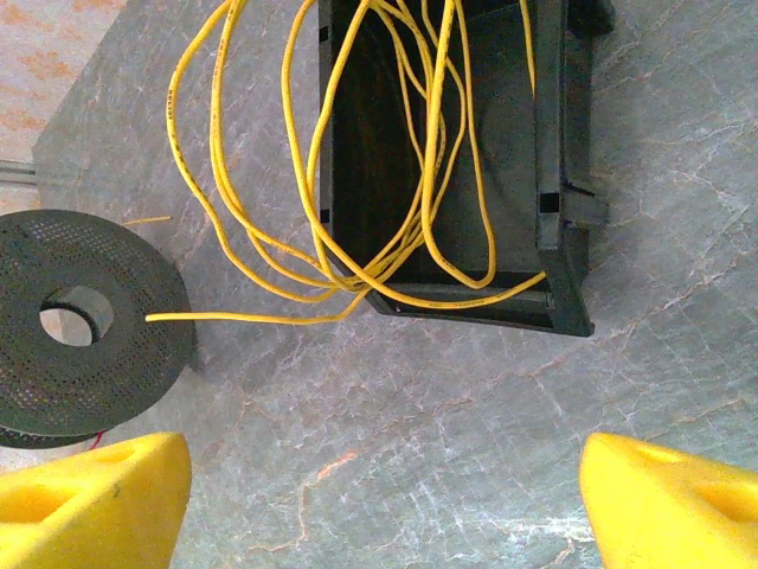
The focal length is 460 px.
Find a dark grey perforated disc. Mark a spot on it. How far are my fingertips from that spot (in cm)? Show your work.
Where the fingertips would meet: at (385, 454), depth ≈ 9.3 cm
Dark grey perforated disc: at (62, 390), depth ≈ 36.2 cm
Forward = object depth − fingertip depth = 36.2 − 9.3 = 26.9 cm
Right of the fingertips ≈ -25.4 cm
Down from the fingertips ≈ 5.2 cm
Straight-line distance = √(forward² + right² + down²) = √(26.9² + (-25.4)² + 5.2²) = 37.4 cm
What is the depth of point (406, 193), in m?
0.286
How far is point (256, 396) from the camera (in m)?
0.411
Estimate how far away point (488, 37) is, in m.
0.254
